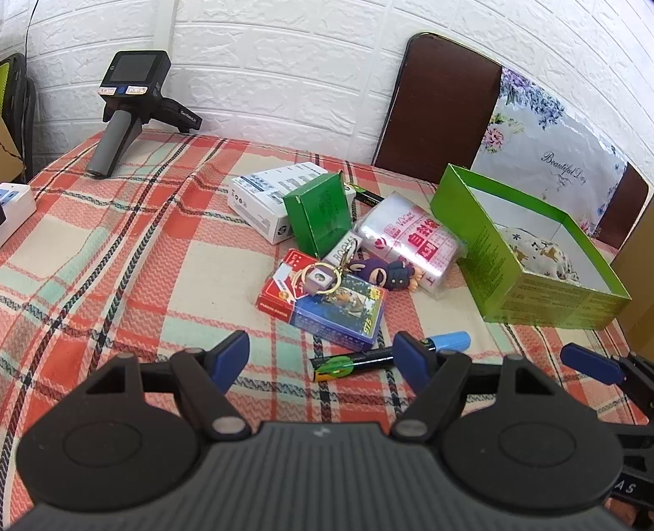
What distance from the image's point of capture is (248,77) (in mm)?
406

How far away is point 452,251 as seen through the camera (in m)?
0.280

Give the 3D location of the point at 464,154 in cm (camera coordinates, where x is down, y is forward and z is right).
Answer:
(-19.3, 48.1, 24.2)

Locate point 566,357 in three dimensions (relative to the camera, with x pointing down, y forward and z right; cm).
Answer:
(6.8, 17.1, 17.8)

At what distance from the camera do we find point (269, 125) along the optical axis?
46.2 centimetres

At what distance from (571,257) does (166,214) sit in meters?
0.582

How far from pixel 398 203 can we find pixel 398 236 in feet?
0.162

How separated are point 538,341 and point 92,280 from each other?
1.375 ft

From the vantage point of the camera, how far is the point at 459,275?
0.310 m

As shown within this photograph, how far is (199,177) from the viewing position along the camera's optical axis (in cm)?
31.6

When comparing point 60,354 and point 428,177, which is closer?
point 60,354

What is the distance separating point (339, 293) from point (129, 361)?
0.552 ft

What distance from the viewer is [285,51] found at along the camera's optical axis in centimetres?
38.3

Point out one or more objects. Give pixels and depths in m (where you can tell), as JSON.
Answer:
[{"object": "white carton", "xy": [274, 204], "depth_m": 0.265}, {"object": "small green carton", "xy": [320, 219], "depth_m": 0.259}, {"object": "green box", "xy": [531, 262], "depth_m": 0.308}, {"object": "marker pen", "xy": [386, 356]}, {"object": "checked tablecloth", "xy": [100, 254], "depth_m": 0.216}, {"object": "key ring", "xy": [318, 281]}]

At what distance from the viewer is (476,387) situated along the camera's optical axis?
87 mm

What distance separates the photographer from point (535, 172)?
49.5 cm

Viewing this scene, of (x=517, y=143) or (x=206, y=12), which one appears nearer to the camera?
(x=206, y=12)

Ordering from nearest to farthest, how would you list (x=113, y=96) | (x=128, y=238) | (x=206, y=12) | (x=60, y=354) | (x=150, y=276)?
(x=60, y=354), (x=150, y=276), (x=128, y=238), (x=113, y=96), (x=206, y=12)
